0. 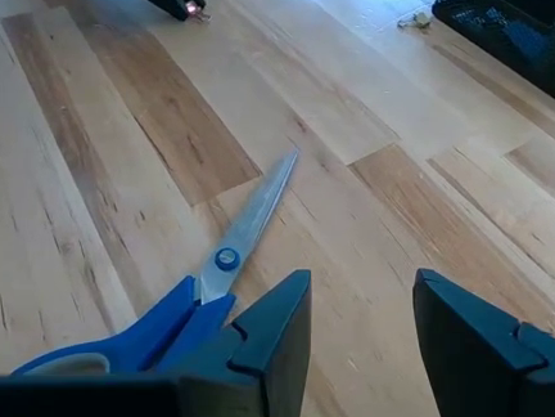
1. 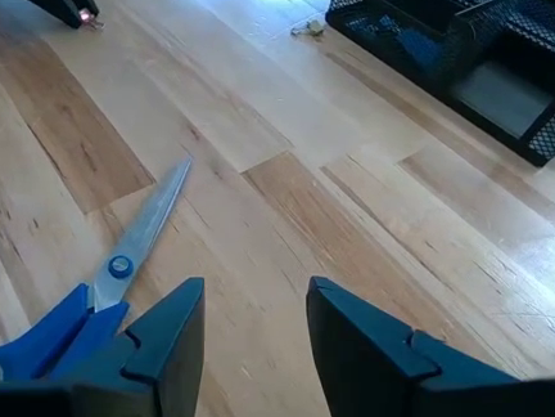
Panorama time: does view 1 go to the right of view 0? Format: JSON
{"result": "yes"}
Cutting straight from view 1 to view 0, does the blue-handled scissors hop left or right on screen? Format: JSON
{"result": "right"}
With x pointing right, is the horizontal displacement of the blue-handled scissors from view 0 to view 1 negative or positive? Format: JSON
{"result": "negative"}
